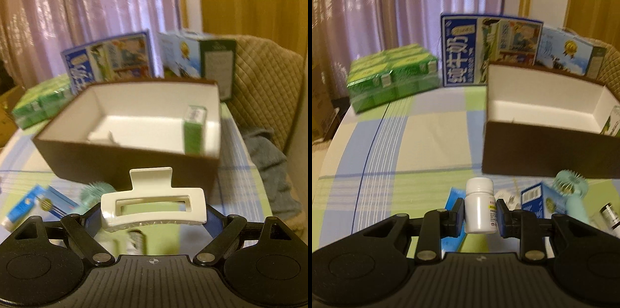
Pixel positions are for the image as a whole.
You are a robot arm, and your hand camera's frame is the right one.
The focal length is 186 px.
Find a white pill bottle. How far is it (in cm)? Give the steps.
Position in the image: (479, 206)
Edge pixels: (465, 206), (495, 205)
Span in pixels = √((495 - 465)² + (206 - 205)²) = 30 px
Actual span ≈ 2.4 cm
Depth = focal length · actual span / span in pixels = 186 · 2.4 / 30 = 14.9 cm
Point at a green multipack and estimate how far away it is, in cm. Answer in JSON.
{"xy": [391, 74], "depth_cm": 40.3}
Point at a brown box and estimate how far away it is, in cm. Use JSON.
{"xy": [559, 148], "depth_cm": 27.3}
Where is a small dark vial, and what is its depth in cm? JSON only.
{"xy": [612, 217], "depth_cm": 25.4}
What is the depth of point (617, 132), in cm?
31.4
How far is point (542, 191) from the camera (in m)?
0.230
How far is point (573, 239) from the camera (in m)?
0.066
